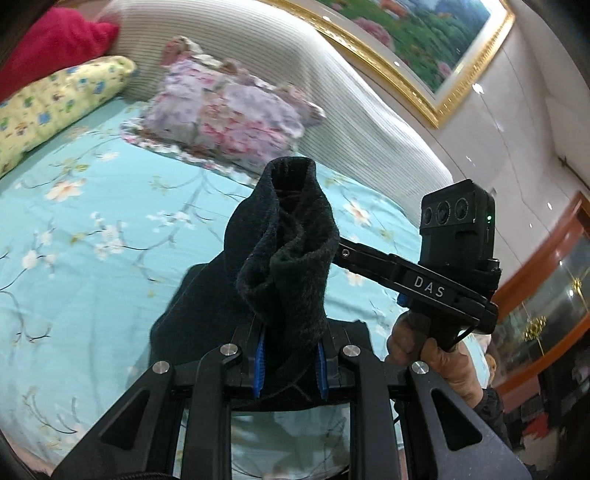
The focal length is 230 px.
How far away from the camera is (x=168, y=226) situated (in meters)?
0.308

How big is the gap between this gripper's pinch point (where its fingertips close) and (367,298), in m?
0.346

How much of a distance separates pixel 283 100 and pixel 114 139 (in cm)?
39.4

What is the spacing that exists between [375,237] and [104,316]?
2.080 ft

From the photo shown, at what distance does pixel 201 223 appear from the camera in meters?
0.349

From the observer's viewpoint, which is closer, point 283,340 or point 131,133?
point 283,340

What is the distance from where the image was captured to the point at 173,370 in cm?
6.8

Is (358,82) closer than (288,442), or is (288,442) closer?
(288,442)

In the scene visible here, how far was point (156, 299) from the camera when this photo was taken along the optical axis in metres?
0.235

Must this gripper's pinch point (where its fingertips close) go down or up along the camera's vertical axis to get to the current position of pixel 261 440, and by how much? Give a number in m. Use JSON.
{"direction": "down", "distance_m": 0.181}

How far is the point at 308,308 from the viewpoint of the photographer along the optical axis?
9.1 cm

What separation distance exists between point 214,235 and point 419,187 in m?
0.803

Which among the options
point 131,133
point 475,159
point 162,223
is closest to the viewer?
point 162,223

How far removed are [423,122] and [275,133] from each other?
2.417 feet

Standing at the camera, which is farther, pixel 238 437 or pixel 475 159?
pixel 475 159

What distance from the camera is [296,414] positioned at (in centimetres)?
22.5

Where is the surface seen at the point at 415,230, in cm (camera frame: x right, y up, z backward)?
(50.1, 7.1, -80.6)

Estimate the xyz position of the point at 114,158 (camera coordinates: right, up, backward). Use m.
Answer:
(-0.332, 0.169, -0.311)

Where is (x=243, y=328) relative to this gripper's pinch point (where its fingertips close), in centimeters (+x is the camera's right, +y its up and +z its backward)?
(-2.1, -0.2, 3.1)

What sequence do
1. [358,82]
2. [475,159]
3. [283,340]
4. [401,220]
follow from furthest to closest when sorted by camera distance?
[475,159] → [401,220] → [358,82] → [283,340]

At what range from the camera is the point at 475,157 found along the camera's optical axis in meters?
0.872

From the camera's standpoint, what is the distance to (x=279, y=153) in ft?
1.616

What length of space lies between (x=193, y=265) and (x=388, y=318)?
37.6 cm

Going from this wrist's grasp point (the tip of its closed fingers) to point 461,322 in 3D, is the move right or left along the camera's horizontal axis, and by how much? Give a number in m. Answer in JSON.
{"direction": "right", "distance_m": 0.116}

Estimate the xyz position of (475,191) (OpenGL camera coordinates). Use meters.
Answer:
(0.135, 0.041, -0.120)

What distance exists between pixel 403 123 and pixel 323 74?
1.208ft

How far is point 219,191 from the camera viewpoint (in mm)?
419
